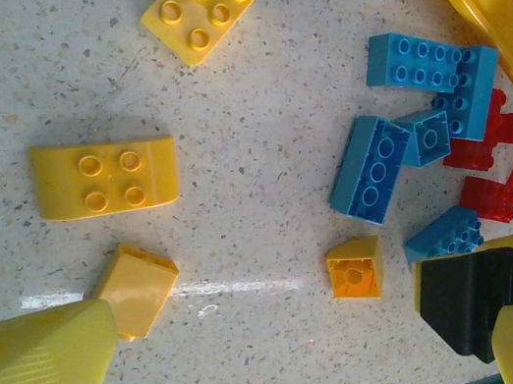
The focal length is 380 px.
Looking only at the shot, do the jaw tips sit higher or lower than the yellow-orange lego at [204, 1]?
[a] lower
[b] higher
[a]
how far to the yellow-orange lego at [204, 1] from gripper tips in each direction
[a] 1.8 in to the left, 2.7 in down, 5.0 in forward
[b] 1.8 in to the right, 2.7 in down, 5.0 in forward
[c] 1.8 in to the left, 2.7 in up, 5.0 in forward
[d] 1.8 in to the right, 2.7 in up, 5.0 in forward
[c]
